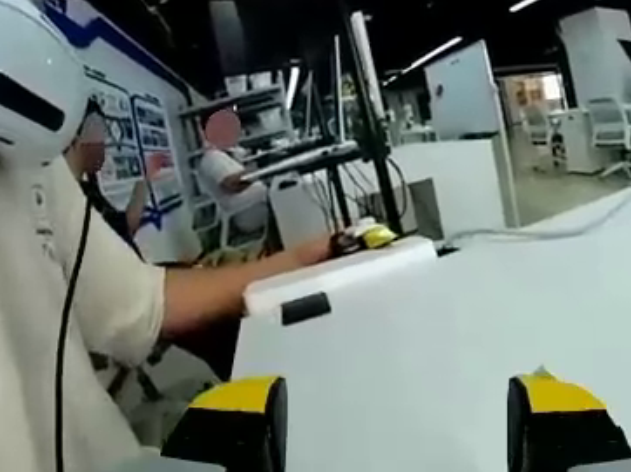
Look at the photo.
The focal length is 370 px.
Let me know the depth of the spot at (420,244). Depth: 407 mm.
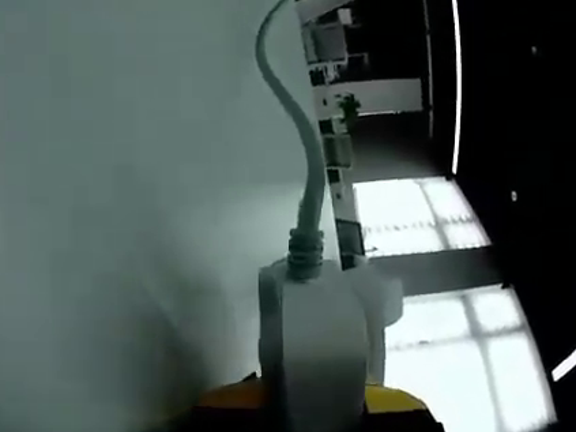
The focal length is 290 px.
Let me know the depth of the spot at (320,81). Depth: 2799 mm.
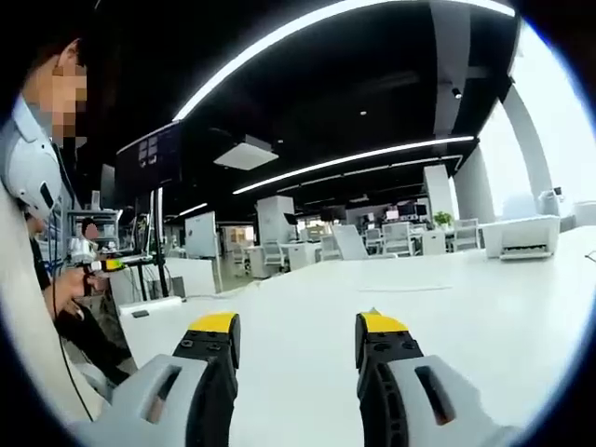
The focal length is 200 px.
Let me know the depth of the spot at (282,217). Depth: 4945 mm.
